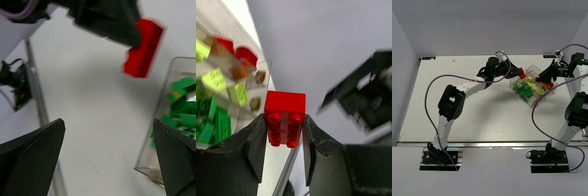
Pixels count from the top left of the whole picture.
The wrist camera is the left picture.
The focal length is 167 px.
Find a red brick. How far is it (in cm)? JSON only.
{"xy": [143, 47], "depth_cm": 18.3}
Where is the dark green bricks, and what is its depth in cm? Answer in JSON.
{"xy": [183, 106], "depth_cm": 32.1}
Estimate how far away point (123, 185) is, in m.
0.356
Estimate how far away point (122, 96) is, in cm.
43.3
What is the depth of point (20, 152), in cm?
8.1
